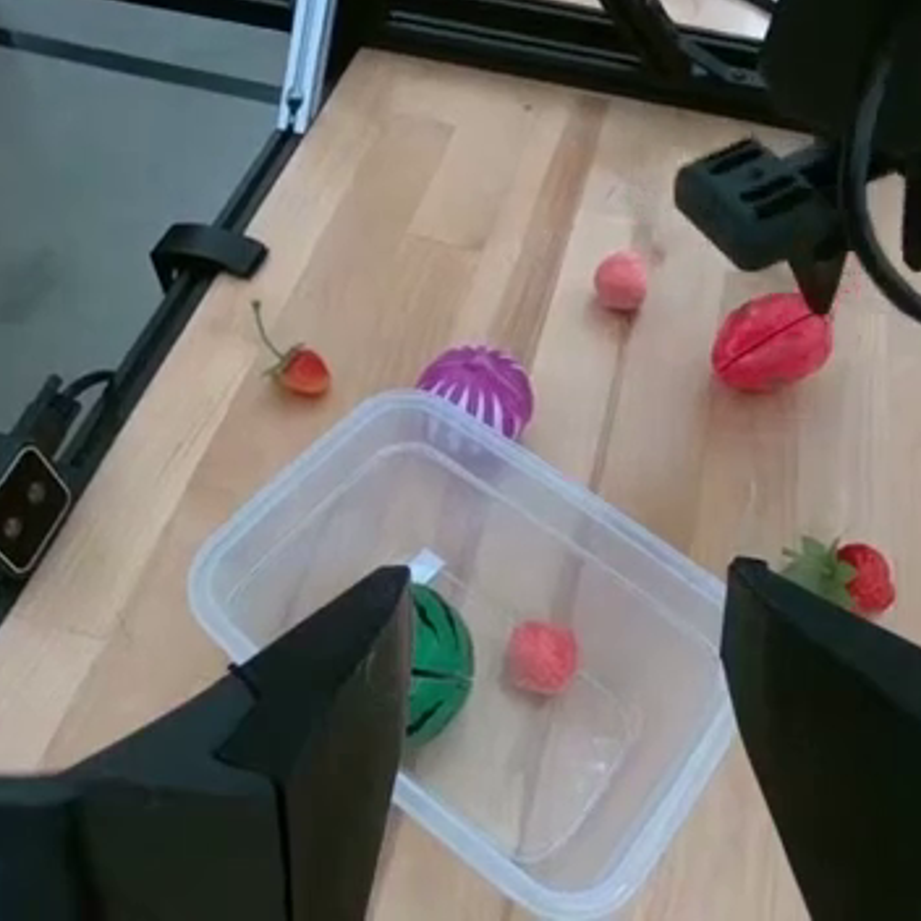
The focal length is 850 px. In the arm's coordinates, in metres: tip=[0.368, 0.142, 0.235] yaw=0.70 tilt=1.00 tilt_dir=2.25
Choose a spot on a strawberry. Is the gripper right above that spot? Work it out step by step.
Strawberry: pixel (846, 579)
Spot straight below the gripper: (506, 853)
Gap right in the image ≈ 0.147 m
Gap up in the image ≈ 0.118 m
Image right, in the arm's axes = (cos(yaw), sin(yaw)) = (cos(0.70), sin(0.70)) = (0.765, 0.644)
Image up, in the arm's axes = (-sin(yaw), cos(yaw)) = (-0.644, 0.765)
Move = gap right × image right + gap up × image up = 0.147 × (0.765, 0.644) + 0.118 × (-0.644, 0.765) = (0.036, 0.185) m
New position = tip + move = (0.368, 0.142) + (0.036, 0.185) = (0.404, 0.327) m
Distance to move = √(0.036² + 0.185²) = 0.188 m
Lined up (within 0.02 m)? 0.188 ≥ 0.02, so no
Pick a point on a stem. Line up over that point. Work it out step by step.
Stem: pixel (296, 367)
Spot straight below the gripper: (506, 853)
Gap right in the image ≈ -0.095 m
Gap up in the image ≈ 0.228 m
Image right, in the arm's axes = (cos(yaw), sin(yaw)) = (cos(0.70), sin(0.70)) = (0.765, 0.644)
Image up, in the arm's axes = (-sin(yaw), cos(yaw)) = (-0.644, 0.765)
Move = gap right × image right + gap up × image up = -0.095 × (0.765, 0.644) + 0.228 × (-0.644, 0.765) = (-0.220, 0.113) m
New position = tip + move = (0.368, 0.142) + (-0.220, 0.113) = (0.148, 0.255) m
Distance to move = √((-0.220)² + 0.113²) = 0.247 m
Lined up before the move (within 0.02 m)? 0.247 ≥ 0.02, so no
